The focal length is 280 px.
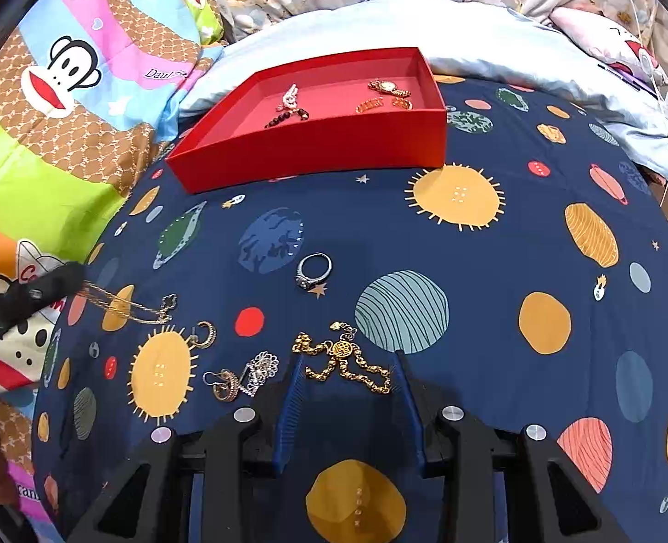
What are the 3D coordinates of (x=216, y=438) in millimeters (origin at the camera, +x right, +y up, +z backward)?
(-33, -45, -63)

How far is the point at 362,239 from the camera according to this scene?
0.575ft

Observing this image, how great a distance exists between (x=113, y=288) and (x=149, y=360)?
11.4cm

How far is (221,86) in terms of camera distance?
381 millimetres

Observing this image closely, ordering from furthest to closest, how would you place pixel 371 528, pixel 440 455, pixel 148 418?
pixel 148 418, pixel 371 528, pixel 440 455

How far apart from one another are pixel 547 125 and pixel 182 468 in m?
0.390

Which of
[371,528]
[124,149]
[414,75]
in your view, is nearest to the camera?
[371,528]

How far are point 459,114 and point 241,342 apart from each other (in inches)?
11.33

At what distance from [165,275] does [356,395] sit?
17.8cm

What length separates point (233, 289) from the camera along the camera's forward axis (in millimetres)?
178

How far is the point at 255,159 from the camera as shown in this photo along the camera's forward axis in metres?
0.214

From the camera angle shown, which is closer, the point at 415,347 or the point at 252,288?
the point at 415,347

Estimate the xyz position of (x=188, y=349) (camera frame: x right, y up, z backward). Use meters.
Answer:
(-0.094, -0.048, -0.161)

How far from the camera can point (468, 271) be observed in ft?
0.483

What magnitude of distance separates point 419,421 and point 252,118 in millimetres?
388

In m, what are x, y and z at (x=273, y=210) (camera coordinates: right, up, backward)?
(-0.046, 0.046, -0.208)

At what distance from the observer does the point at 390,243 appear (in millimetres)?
169

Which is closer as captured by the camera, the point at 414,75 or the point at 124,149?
the point at 414,75

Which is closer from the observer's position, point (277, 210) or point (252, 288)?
point (252, 288)

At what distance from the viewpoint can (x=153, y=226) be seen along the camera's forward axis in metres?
0.251

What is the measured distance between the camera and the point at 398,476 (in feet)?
0.329

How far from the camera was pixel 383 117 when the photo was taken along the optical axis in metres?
0.169

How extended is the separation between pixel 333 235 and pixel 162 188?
25.4 centimetres
